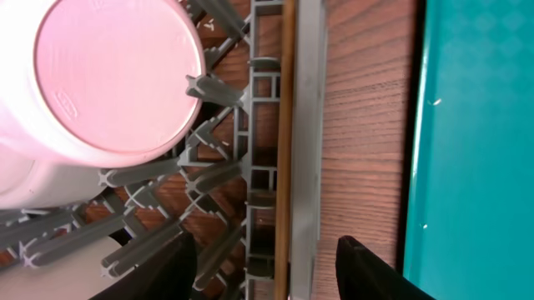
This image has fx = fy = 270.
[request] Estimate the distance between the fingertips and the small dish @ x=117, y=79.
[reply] roughly 0.101 meters
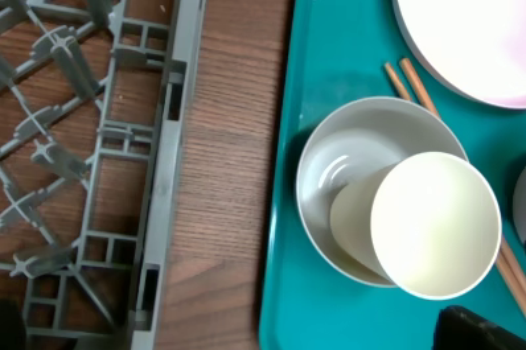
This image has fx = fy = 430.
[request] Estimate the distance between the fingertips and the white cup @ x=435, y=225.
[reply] roughly 0.177 meters
